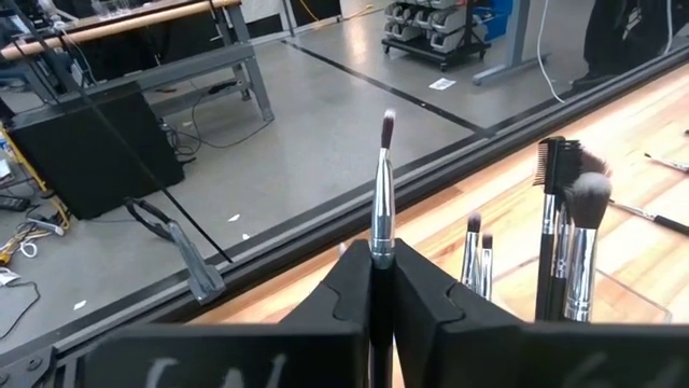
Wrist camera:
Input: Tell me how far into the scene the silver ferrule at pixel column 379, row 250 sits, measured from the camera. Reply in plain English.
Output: It's 0.09m away.
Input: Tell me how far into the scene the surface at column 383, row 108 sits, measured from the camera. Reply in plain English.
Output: It's 2.56m away.
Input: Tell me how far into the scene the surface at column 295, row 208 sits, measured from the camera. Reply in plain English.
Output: It's 1.80m away.
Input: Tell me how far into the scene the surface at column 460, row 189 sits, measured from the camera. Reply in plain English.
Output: It's 0.36m away.
